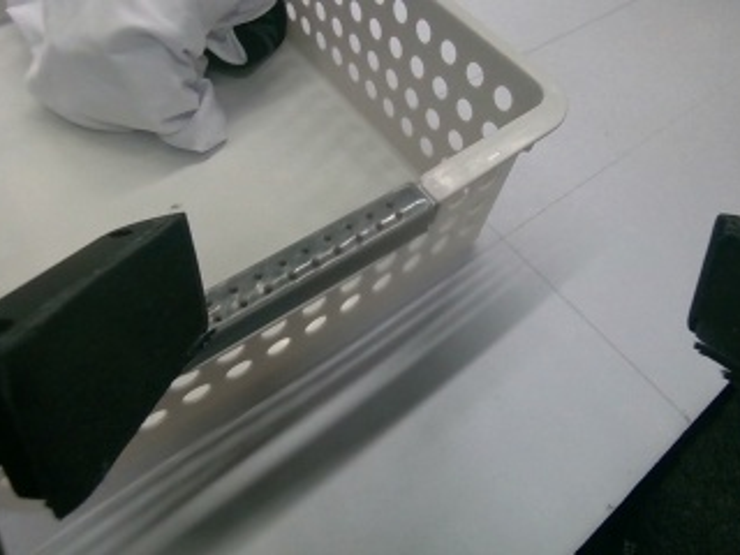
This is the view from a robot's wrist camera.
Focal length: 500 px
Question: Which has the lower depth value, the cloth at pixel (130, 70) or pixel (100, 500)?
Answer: It's pixel (100, 500).

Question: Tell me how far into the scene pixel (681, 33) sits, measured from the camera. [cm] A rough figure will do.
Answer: The depth is 32 cm.

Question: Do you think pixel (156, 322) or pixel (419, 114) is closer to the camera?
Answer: Going with pixel (156, 322).

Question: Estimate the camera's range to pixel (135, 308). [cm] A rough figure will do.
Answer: Close to 8 cm.

